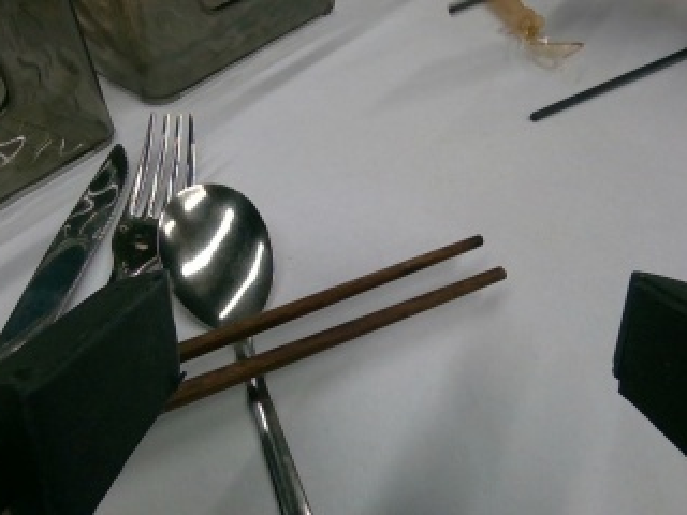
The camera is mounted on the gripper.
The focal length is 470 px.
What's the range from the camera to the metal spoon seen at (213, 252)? About 0.149 meters
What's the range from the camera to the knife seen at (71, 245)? About 0.160 meters
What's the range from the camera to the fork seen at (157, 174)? About 0.188 meters
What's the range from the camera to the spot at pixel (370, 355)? About 0.147 meters
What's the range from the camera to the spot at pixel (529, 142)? About 0.227 meters
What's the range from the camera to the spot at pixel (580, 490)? About 0.126 meters
